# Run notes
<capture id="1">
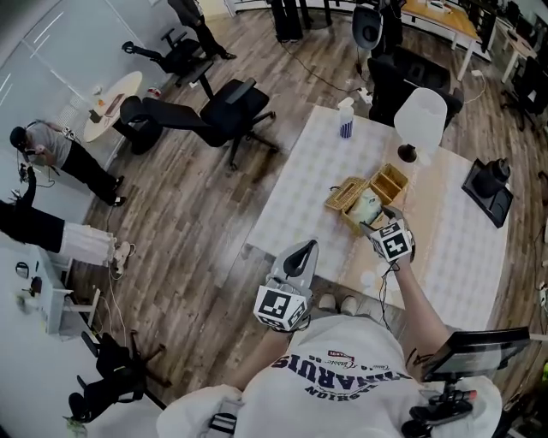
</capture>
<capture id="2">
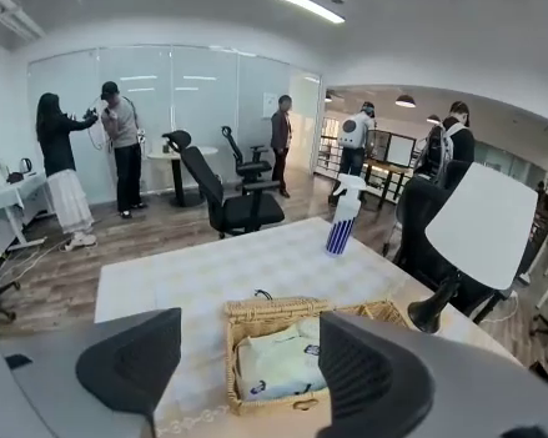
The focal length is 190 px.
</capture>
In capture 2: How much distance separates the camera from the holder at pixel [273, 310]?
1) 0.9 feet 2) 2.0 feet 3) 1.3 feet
1)
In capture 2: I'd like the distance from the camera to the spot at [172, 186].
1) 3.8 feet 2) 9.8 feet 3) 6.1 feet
2)
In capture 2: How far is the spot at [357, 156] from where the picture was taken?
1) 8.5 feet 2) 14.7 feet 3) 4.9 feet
1)
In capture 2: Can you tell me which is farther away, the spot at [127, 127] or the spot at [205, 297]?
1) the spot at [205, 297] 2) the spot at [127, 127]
2)
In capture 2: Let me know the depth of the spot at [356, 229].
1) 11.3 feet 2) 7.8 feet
2)
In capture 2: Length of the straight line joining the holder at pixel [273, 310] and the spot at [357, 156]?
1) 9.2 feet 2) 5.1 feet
1)
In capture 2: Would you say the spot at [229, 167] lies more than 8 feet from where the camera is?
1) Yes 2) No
1)
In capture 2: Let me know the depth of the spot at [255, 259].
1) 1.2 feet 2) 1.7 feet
2)
